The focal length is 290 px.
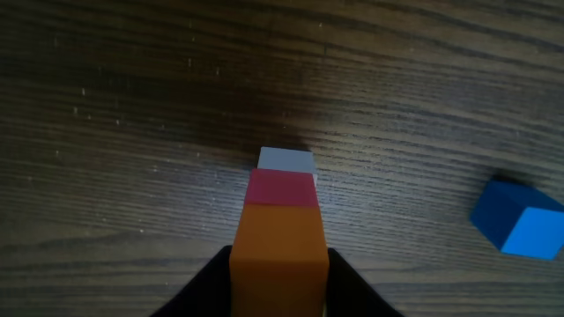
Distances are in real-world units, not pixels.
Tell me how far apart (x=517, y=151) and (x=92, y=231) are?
235 millimetres

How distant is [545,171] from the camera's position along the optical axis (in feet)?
0.478

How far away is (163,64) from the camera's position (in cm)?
13.0

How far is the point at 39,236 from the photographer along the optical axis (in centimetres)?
16.8

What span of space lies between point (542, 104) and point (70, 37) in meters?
0.219

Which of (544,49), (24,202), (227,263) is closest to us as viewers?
(227,263)

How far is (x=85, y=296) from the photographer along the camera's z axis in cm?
18.6

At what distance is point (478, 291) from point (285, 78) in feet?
0.584

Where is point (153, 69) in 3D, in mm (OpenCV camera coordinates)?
(-56, -41, 130)

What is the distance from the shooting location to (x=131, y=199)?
0.517 feet

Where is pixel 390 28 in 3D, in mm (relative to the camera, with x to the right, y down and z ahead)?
(49, -56, 122)

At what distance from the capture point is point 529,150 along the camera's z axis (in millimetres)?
142

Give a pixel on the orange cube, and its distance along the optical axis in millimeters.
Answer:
(279, 237), 83 millimeters

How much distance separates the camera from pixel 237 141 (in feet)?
0.469

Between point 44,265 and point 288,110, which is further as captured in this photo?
point 44,265

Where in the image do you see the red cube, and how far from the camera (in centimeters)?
[282,188], 10.6 centimeters

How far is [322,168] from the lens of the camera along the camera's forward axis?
148 mm

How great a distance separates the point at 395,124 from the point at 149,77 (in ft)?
0.389

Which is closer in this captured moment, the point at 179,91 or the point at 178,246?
the point at 179,91
